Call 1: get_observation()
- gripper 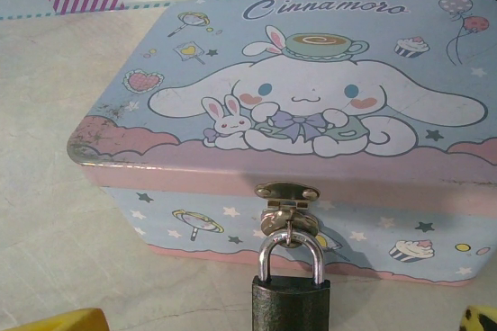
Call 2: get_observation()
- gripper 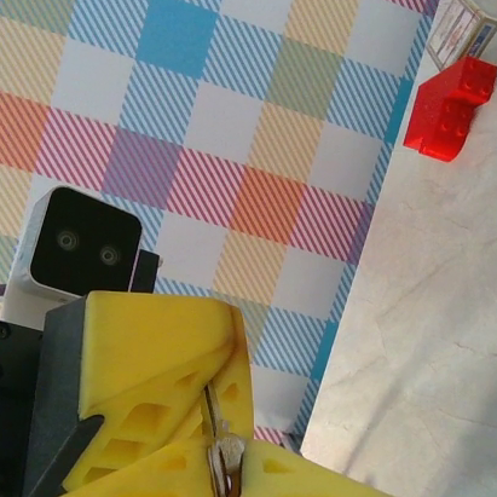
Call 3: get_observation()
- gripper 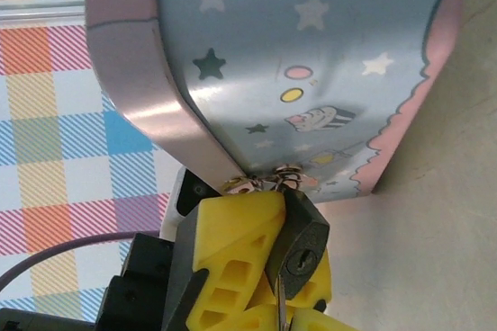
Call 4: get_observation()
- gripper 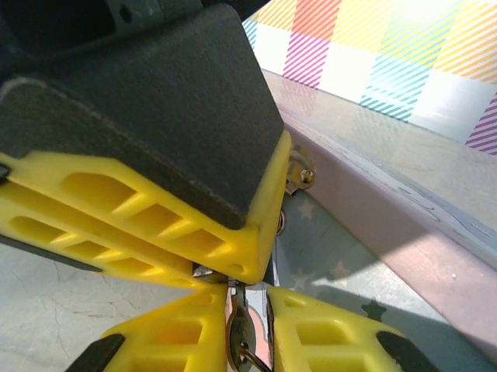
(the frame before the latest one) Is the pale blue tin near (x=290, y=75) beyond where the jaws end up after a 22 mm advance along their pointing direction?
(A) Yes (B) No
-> B
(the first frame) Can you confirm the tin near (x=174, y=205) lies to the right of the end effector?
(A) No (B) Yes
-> A
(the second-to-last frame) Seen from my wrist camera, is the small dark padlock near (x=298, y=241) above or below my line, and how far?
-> Up by 6 mm.
